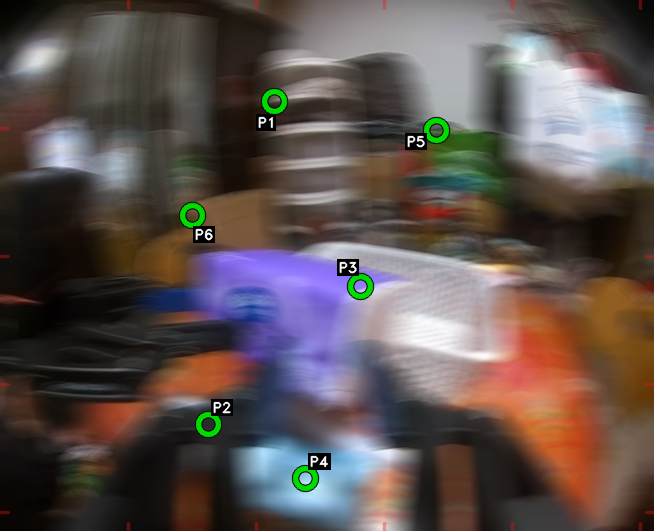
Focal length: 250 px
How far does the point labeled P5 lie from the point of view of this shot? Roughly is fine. 115 centimetres
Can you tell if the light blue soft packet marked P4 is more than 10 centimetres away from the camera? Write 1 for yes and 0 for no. 1
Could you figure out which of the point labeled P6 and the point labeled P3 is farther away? The point labeled P6
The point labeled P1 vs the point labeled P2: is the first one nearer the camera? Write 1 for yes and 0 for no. 0
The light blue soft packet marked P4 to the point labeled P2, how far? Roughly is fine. 19 centimetres
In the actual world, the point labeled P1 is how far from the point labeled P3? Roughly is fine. 71 centimetres
